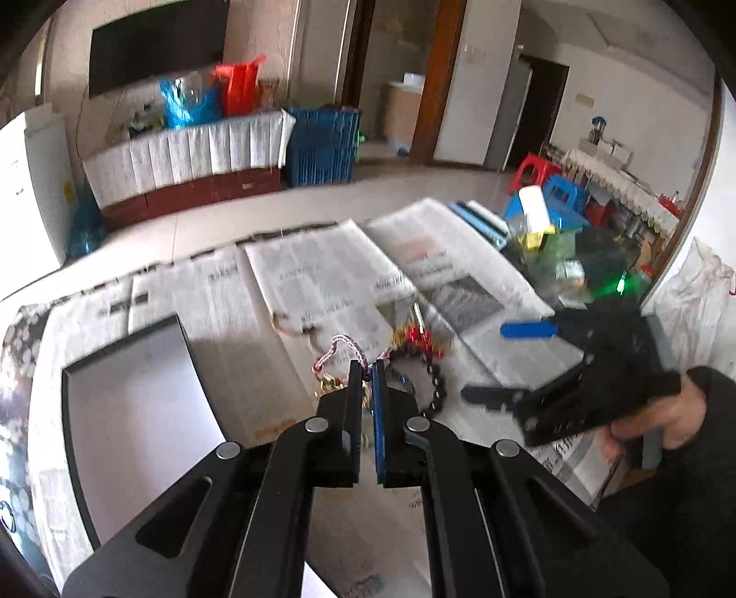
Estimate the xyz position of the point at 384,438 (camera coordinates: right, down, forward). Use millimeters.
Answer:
(6, 40, 76)

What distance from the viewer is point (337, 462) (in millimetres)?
69

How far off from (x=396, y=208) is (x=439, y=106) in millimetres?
1263

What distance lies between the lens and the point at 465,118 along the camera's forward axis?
2159 millimetres

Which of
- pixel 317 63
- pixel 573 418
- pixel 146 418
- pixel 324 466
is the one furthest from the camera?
pixel 317 63

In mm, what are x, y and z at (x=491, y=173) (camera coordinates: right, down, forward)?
(1506, -1524, 2858)

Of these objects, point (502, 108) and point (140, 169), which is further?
point (502, 108)

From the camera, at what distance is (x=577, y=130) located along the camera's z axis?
8.110 ft

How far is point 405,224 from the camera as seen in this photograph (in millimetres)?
506

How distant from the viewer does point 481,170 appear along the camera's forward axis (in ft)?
9.17

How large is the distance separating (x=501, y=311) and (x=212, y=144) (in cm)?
150.6

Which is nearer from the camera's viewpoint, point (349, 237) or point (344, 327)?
point (344, 327)

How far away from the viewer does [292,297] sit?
34.3 cm

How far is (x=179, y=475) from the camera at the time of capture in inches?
6.67

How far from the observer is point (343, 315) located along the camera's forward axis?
0.33m

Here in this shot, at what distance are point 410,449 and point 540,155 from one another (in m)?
4.34

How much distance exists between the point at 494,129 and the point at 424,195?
156.8 cm

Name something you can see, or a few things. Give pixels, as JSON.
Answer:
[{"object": "pink braided cord bracelet", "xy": [342, 345]}]
